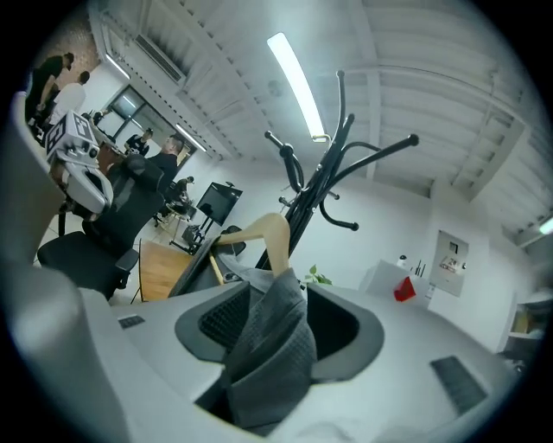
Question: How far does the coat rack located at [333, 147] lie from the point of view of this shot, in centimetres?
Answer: 29.2

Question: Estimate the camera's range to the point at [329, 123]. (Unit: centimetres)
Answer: 138.1

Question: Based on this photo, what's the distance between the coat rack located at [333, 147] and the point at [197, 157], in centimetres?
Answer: 500.2

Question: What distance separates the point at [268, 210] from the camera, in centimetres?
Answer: 216.5

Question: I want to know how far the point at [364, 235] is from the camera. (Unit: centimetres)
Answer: 136.7

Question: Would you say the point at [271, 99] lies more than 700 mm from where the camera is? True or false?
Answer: true

